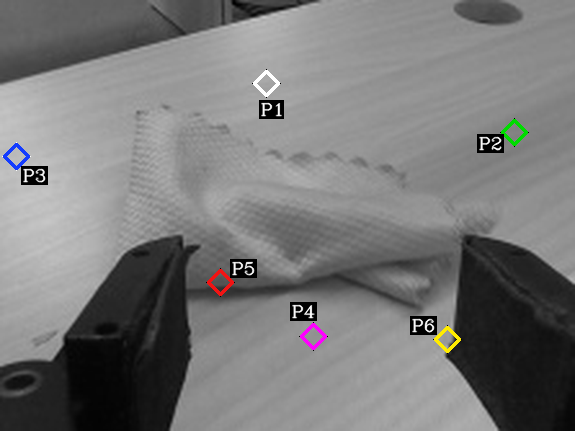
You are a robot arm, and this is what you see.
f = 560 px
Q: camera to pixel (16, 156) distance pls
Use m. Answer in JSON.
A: {"answer_m": 0.287}
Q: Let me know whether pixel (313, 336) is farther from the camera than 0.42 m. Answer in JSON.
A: {"answer": false}
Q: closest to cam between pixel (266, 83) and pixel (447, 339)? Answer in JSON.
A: {"answer": "pixel (447, 339)"}
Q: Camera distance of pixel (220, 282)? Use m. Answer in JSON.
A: {"answer_m": 0.213}
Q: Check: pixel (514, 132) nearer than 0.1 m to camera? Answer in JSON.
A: {"answer": false}
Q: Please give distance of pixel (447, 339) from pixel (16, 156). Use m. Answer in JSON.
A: {"answer_m": 0.228}
